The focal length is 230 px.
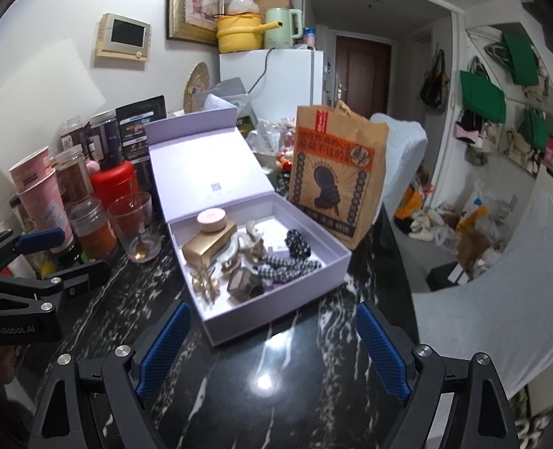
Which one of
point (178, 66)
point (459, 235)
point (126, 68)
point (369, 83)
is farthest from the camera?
point (369, 83)

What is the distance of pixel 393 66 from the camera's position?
2.698 metres

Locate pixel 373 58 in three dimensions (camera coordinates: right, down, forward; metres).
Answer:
(1.551, -2.698, 2.787)

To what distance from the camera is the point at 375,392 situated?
20.1 cm

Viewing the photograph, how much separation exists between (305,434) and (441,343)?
54.7cm

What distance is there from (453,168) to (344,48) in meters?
2.702

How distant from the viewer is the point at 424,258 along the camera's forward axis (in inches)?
56.32

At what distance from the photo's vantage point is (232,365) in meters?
0.237

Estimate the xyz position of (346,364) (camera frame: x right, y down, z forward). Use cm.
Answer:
(8.6, 16.9, 23.6)

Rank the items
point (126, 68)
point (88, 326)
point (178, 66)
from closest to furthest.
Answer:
point (88, 326) < point (126, 68) < point (178, 66)

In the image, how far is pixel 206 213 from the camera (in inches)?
15.58

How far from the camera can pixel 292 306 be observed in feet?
0.988

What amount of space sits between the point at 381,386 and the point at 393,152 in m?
0.600

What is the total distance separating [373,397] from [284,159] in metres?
0.649

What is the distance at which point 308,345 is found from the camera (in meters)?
0.261

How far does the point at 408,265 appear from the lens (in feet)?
4.536

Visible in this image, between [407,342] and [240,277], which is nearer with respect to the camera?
[407,342]

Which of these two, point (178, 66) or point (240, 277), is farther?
point (178, 66)

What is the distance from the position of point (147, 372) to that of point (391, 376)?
9.2 centimetres

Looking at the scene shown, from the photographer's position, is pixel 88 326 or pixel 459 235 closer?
pixel 88 326

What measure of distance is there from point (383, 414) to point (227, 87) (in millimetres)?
834

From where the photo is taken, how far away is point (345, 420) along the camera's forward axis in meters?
0.176

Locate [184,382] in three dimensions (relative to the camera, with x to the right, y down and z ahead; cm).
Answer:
(-10.8, 18.5, 21.0)
